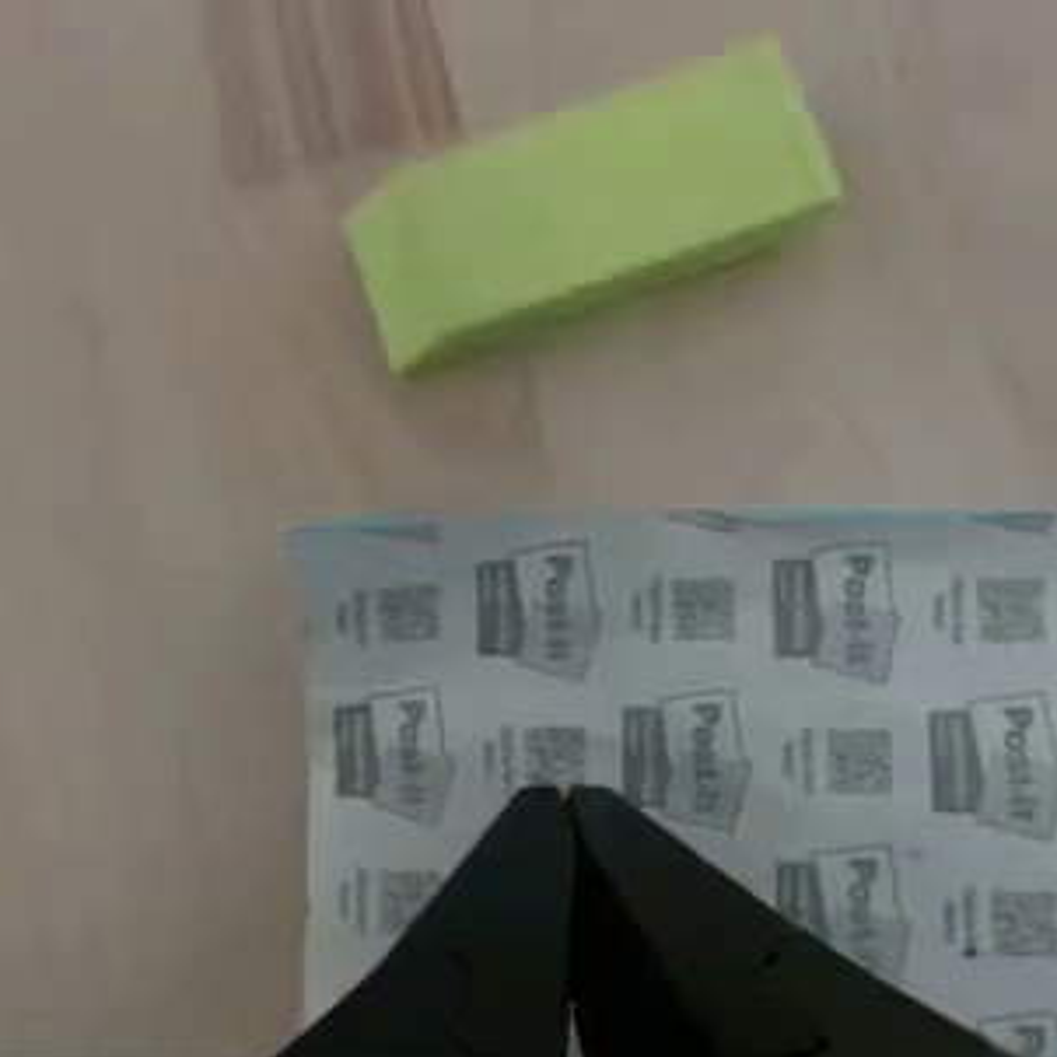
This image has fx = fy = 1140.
* **the yellow eraser maximum length:** 5.1 cm
* **width across the yellow eraser:** 2.1 cm
* **measured distance the yellow eraser at (593, 204) to the small patterned pack at (796, 757):** 6.2 cm
* **estimated depth of the yellow eraser:** 12.0 cm
